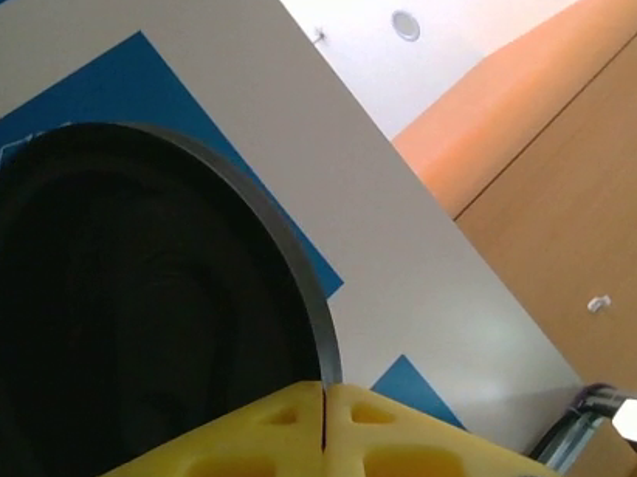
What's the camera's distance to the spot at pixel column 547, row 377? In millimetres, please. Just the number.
909
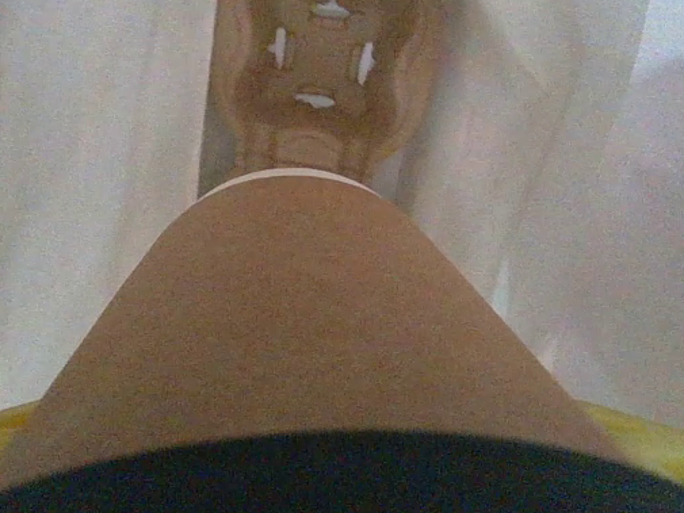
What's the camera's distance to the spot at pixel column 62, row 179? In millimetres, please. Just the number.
300
